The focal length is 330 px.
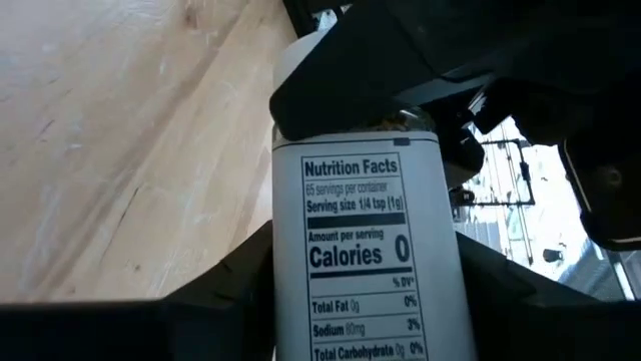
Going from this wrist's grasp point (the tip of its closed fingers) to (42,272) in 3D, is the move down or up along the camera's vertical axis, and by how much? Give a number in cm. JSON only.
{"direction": "down", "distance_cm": 1.9}

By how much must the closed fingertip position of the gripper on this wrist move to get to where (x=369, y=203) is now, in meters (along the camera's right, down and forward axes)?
(0.001, -0.013, -0.035)

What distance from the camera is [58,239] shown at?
0.443ft

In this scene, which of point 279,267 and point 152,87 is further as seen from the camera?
point 152,87

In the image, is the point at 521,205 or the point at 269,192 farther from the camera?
the point at 521,205

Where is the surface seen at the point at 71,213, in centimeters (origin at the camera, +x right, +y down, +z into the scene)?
(-10.8, 1.5, 14.0)

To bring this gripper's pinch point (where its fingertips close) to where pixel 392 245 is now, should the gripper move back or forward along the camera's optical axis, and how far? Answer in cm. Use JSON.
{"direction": "back", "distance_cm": 3.7}

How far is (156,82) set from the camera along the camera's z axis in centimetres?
18.8

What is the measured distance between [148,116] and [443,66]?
0.541 ft

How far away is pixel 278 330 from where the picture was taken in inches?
2.80

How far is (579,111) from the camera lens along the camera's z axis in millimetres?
111

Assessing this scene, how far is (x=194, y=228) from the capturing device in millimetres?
210

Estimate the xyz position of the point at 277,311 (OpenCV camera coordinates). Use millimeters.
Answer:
(-9, 30, 72)

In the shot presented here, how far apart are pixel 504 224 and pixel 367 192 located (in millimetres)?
3058

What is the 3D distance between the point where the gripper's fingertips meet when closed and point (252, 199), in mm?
180

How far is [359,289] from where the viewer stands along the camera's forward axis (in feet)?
0.227

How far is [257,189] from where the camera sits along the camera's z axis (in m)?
0.286

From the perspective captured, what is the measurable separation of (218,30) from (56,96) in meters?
0.138

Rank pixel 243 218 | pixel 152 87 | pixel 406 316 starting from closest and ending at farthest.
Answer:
pixel 406 316, pixel 152 87, pixel 243 218

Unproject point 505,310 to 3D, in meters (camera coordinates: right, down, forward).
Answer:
(0.035, 0.025, 0.061)

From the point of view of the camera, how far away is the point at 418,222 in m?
0.074

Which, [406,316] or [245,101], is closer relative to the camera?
[406,316]

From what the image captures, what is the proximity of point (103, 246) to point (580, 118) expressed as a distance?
0.670ft

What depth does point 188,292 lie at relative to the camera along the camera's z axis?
60 mm

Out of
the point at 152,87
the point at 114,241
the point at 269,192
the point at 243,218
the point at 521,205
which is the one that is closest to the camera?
the point at 114,241

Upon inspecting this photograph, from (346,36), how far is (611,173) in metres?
0.111

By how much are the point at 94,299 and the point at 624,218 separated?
0.217m
